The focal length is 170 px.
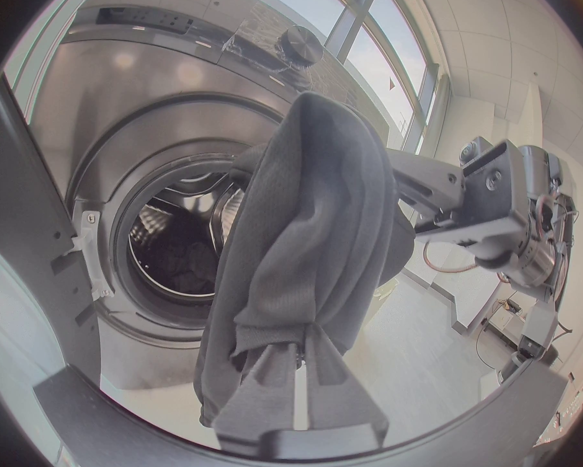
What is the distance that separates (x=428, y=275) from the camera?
183.0cm

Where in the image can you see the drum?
(150,223)

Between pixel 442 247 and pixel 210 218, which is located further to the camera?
pixel 442 247

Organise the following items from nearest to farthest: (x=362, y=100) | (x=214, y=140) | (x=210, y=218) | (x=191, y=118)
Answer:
(x=191, y=118)
(x=214, y=140)
(x=362, y=100)
(x=210, y=218)

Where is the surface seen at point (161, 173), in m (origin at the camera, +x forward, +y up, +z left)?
(0.150, 0.066, 0.142)

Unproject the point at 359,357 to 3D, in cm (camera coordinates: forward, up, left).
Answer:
(65.5, -59.7, -32.3)

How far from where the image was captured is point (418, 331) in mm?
940

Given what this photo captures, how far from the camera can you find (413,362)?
0.66m

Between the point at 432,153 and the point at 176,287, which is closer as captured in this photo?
the point at 176,287

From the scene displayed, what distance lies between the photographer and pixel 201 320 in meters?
0.29

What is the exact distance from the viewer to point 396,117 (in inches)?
51.31

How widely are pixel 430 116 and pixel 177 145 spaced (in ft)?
8.76

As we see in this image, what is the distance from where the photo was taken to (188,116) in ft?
0.45

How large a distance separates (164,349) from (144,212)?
0.34m

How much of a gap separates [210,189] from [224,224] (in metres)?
0.12

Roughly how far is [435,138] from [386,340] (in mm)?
2273

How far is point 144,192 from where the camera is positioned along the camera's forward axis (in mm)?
146

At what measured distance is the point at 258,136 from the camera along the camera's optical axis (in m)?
0.19
